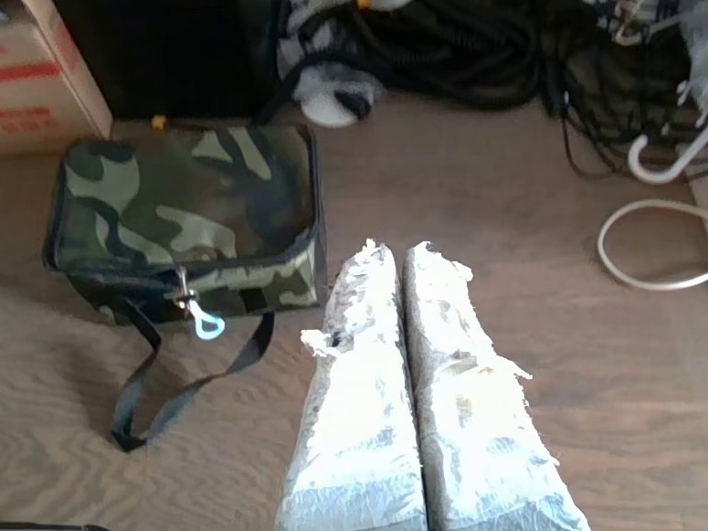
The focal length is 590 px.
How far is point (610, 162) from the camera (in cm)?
87.7
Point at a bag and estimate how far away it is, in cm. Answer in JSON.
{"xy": [184, 238], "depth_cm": 66.9}
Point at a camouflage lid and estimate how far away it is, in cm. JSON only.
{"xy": [176, 197], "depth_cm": 68.6}
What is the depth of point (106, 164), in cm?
70.7
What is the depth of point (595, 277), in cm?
79.2
